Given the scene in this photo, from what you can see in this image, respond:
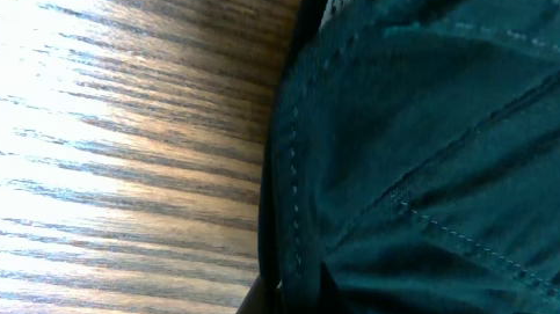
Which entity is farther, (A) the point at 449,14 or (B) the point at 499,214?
(B) the point at 499,214

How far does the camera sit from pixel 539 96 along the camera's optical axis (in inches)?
3.26

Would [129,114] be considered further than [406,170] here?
No

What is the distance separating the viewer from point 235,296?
0.104 m

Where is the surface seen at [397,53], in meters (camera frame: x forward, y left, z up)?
(0.070, -0.022, 0.020)

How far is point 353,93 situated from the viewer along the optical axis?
73 millimetres

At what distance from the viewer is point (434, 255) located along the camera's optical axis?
0.349ft

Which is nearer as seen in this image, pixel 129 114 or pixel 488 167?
pixel 129 114

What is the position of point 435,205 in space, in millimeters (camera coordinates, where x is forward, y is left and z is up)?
(96, -40, -13)

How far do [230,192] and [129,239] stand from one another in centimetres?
2.4

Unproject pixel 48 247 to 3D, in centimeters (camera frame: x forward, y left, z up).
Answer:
(8.1, 4.8, -1.9)

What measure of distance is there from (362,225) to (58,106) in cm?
6.9

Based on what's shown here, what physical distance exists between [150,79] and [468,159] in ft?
0.242

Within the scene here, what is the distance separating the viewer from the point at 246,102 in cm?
6.9

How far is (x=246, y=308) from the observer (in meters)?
0.070

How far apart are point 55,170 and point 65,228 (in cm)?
1.5

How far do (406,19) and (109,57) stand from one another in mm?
51

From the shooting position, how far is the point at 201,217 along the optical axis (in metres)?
0.084

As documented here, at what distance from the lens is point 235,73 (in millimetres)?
65

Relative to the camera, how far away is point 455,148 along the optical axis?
87 mm

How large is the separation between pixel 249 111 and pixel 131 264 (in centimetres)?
4.7
